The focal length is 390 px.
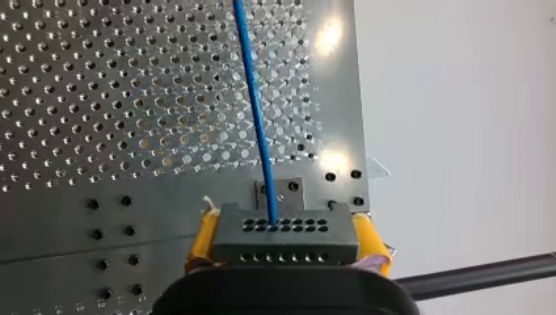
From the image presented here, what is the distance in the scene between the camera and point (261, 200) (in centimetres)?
41.3

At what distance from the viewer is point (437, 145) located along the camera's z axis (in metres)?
0.472

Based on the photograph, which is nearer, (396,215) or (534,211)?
(396,215)

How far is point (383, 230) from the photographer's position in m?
0.474

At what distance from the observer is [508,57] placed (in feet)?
1.565

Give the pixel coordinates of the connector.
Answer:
(286, 244)

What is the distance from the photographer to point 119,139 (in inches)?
15.44

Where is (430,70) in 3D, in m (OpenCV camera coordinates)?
(0.176, -0.114, 0.462)

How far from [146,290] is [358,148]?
26.7 centimetres

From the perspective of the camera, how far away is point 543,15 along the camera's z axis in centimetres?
48.3

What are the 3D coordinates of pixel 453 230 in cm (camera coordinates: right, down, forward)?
(21.4, 7.6, 49.0)

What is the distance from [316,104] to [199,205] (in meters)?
0.163

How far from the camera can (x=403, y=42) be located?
0.454m

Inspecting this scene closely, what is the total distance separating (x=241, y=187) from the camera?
1.357 feet

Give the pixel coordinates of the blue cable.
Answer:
[256,112]

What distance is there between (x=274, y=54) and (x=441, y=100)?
8.12 inches

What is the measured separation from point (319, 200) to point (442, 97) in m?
0.194

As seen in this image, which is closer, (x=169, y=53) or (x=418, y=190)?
(x=169, y=53)

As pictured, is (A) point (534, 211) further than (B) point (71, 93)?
Yes
